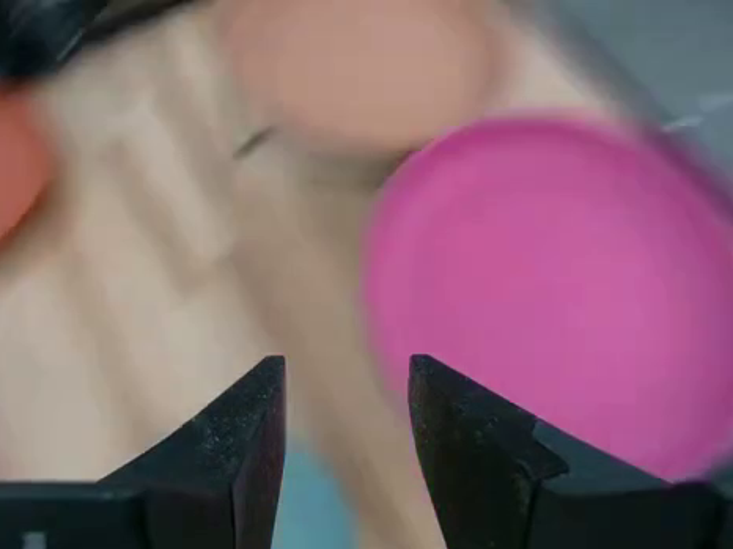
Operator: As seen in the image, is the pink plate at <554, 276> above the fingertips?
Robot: yes
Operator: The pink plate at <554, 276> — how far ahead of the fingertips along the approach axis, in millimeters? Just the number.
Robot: 174
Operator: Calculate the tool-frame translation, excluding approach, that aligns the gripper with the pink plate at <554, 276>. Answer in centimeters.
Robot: right 12.9, then down 3.9
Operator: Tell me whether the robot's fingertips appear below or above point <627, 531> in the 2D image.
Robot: above
